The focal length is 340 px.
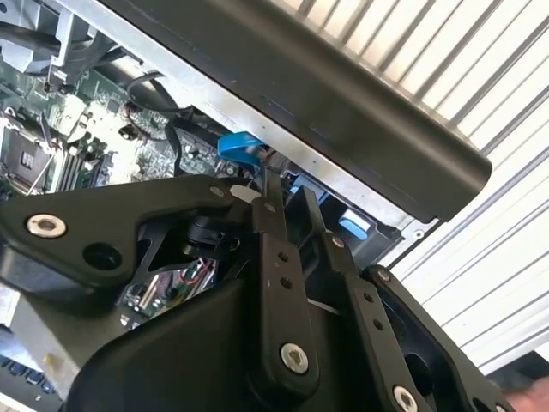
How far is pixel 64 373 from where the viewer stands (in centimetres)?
6.1

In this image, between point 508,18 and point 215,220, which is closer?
point 215,220

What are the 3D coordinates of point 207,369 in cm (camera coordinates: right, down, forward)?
(-1.2, 3.1, 6.3)

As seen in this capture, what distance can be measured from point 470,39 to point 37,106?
1.346ft

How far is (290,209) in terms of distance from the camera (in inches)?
6.04

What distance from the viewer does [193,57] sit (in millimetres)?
146

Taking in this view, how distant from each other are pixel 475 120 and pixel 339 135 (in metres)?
0.201

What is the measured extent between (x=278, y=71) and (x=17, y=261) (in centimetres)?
11.4

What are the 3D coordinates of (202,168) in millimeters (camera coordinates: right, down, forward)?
(-72, -36, 344)

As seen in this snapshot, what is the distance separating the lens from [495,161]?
29.7cm

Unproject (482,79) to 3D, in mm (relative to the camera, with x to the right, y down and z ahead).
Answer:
(166, -99, 267)

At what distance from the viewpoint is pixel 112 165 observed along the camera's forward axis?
367mm

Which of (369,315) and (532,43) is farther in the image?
(532,43)

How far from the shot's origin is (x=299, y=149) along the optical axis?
0.155 metres

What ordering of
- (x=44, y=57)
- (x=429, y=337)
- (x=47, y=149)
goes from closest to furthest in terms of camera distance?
(x=429, y=337), (x=44, y=57), (x=47, y=149)

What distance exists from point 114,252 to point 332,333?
5.5 centimetres

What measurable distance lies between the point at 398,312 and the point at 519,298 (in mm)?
342

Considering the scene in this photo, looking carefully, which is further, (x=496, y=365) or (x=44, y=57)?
(x=496, y=365)

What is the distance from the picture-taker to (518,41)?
0.250 m

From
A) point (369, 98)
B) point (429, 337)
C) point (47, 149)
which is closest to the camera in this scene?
point (429, 337)

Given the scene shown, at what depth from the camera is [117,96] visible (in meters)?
0.328

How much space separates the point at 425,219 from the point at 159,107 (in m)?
0.269

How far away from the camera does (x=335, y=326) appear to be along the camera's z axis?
88mm
